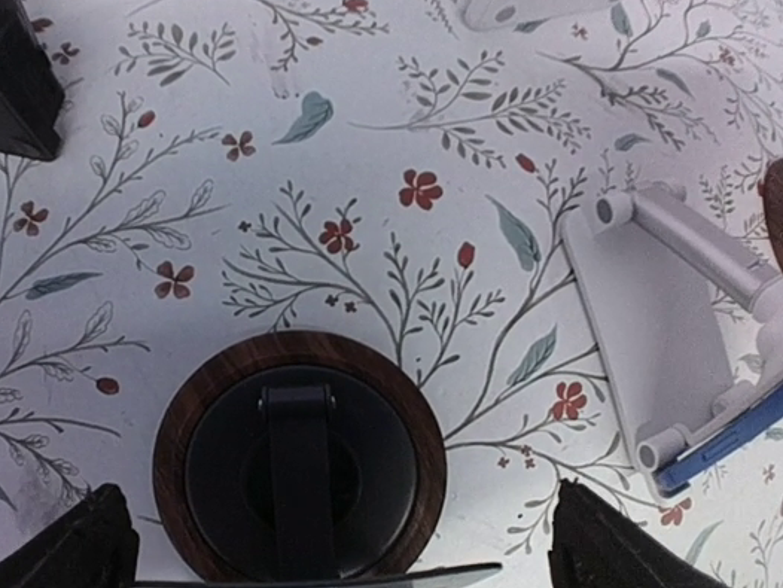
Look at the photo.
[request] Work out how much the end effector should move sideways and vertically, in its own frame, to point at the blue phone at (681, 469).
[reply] 111 millimetres right, 31 millimetres down
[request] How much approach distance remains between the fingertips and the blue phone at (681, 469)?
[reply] 28 millimetres
